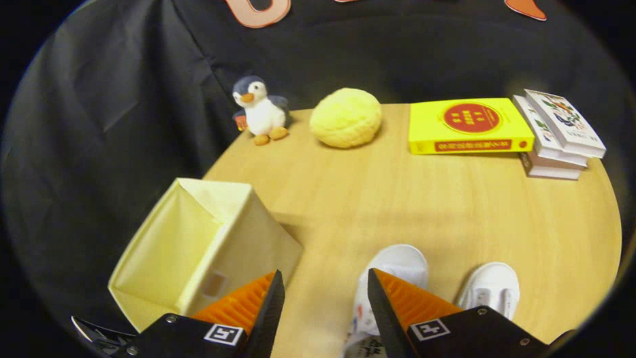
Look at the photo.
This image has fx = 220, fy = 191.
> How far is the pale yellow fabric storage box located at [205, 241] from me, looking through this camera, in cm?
38.0 cm.
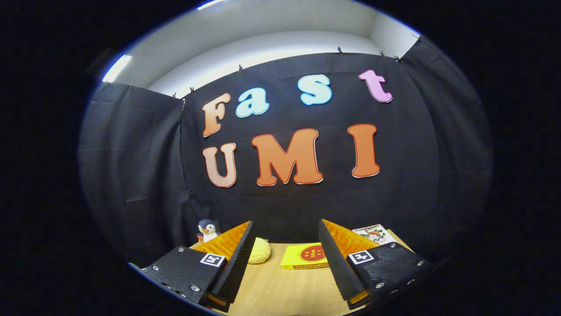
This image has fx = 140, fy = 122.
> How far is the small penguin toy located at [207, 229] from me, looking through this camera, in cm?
56.9 cm.
